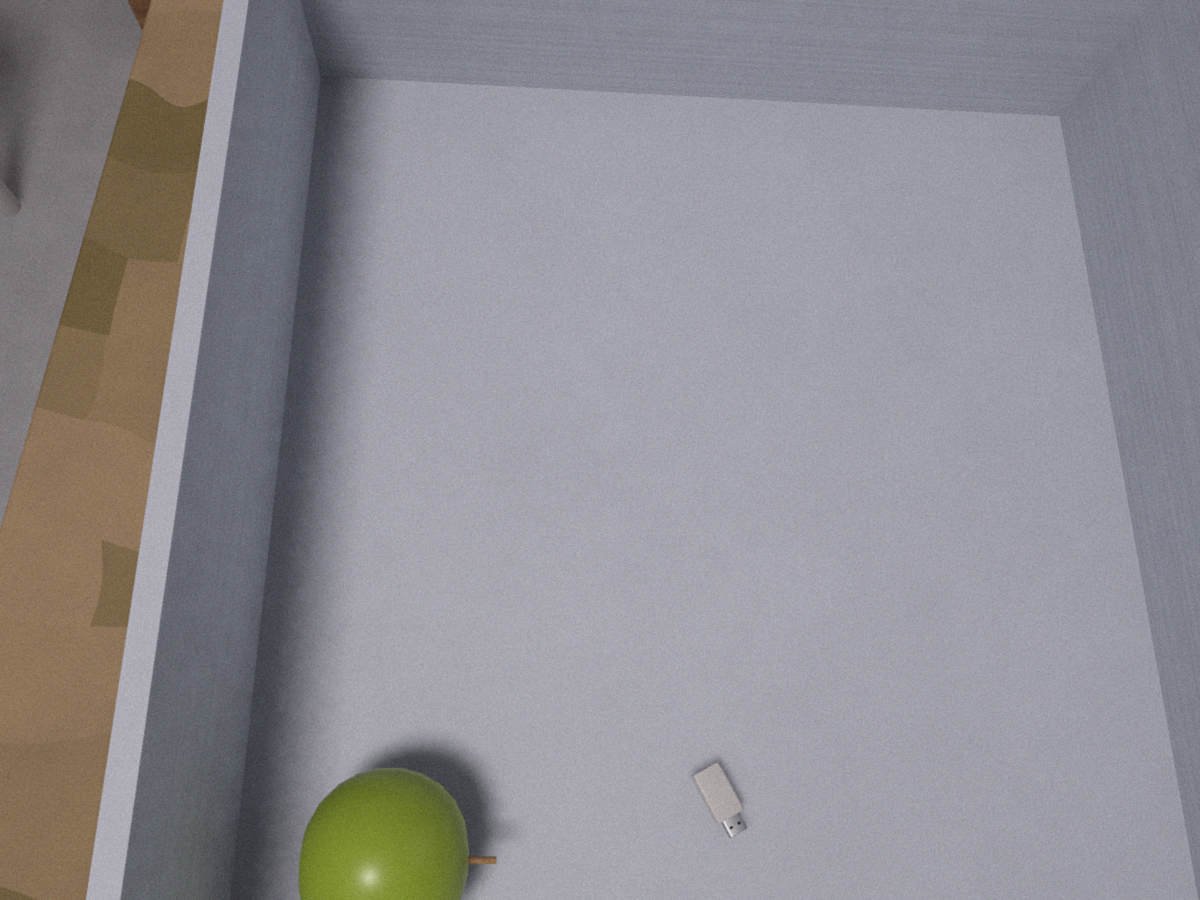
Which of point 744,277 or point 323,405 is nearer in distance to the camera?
point 323,405

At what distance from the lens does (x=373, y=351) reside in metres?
0.457

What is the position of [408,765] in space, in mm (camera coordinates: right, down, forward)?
(-76, 125, 400)

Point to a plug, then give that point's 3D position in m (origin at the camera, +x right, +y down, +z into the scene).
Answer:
[720, 798], at (0.048, 0.137, 0.398)

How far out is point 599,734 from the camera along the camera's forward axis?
1.345 ft

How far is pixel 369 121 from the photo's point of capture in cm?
49.6

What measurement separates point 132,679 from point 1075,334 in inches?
17.05

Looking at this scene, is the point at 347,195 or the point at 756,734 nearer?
the point at 756,734

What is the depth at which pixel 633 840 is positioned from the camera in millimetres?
398

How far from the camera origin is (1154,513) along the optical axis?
1.454 feet

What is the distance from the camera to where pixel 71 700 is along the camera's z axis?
401 millimetres

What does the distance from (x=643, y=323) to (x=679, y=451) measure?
6.5 centimetres

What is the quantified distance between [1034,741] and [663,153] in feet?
1.049

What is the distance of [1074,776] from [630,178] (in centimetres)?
33.5

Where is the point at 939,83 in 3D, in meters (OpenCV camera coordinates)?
(0.171, -0.184, 0.507)

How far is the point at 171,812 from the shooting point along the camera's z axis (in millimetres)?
312

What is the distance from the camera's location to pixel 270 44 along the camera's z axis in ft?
1.327

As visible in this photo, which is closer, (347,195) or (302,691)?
(302,691)
